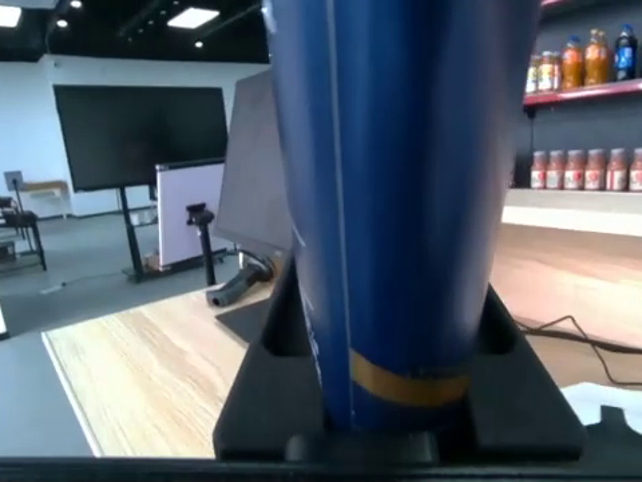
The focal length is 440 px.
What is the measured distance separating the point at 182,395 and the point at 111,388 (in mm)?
94

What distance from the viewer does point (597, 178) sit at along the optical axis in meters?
1.718

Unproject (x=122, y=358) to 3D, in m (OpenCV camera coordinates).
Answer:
(-0.256, 0.152, 0.575)

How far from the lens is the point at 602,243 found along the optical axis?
488mm

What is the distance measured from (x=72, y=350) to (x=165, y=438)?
0.977 ft

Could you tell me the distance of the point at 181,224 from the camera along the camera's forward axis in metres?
1.160

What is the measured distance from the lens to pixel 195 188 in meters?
1.152

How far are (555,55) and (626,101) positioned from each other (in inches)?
14.45

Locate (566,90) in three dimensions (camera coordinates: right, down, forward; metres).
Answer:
(0.985, -0.604, 1.708)

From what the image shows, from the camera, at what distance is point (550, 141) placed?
204.2 centimetres

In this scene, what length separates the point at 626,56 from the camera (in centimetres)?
158.2

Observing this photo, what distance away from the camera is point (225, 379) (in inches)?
19.39

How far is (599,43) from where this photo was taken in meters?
1.632

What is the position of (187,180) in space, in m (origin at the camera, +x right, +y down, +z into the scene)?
(-0.339, -0.153, 1.133)

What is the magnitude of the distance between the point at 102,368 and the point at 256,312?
0.216 metres

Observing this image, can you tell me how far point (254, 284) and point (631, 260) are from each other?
586 mm

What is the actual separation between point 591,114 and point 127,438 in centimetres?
214.4

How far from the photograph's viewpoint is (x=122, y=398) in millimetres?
479
